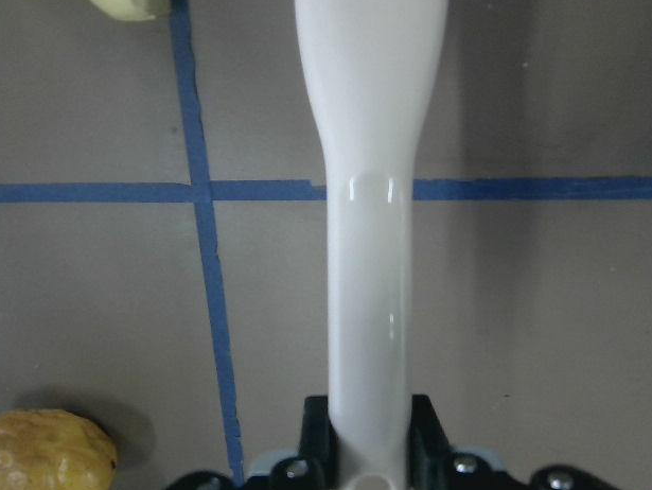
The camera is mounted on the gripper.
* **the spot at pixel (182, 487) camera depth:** 105 mm
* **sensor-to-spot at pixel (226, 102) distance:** 226 mm
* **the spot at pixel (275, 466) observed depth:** 116 mm
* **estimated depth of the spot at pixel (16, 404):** 315 mm
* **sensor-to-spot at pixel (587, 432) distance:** 254 mm
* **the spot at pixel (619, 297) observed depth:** 227 mm
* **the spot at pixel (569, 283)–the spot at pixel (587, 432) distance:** 87 mm
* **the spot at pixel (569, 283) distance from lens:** 228 mm
